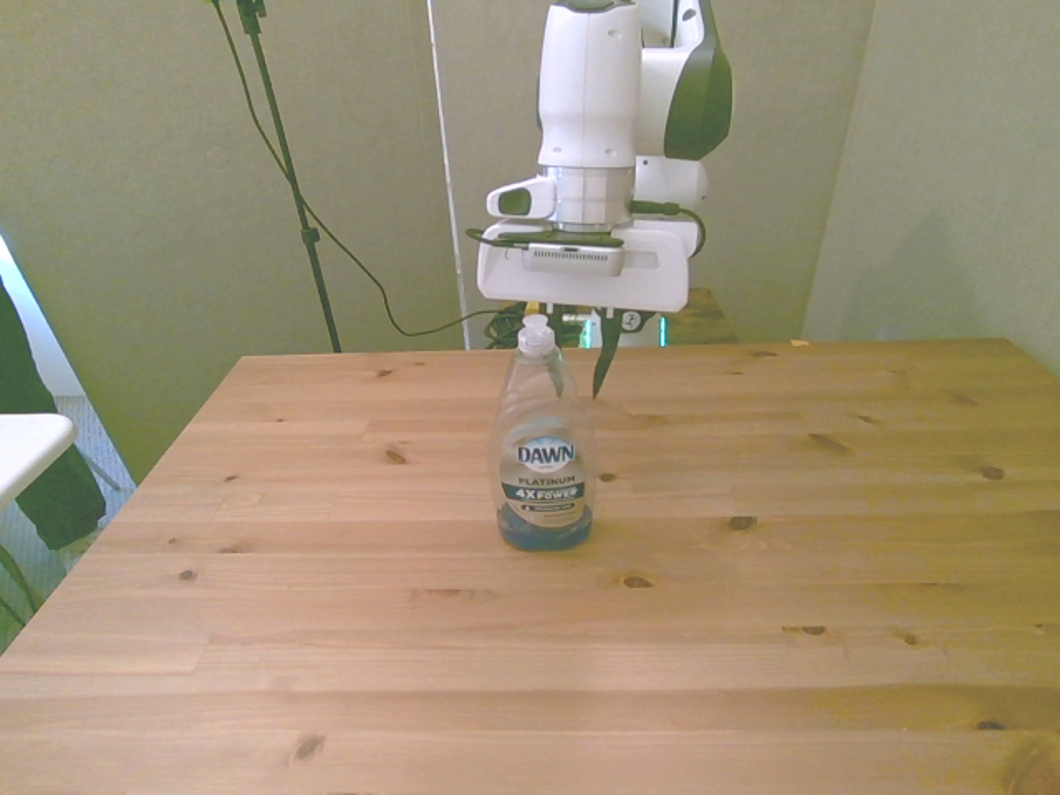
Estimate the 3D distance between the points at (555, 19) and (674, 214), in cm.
18.7
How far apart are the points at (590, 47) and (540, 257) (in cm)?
17.8
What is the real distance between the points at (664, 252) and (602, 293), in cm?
6.8
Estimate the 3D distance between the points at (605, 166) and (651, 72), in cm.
11.8
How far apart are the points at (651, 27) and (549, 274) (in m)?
0.340
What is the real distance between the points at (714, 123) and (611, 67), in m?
0.130
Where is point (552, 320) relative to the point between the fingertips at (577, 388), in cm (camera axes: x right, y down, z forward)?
-2.7, -6.6, -3.3
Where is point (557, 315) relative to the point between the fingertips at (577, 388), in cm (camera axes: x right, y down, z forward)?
-2.2, -7.0, -3.6
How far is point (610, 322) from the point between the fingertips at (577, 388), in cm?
8.3
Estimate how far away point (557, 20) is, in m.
0.518
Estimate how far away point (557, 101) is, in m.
0.533
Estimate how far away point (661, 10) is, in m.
0.696
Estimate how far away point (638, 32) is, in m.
0.526
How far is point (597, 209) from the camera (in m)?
0.557
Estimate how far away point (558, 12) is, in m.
0.520
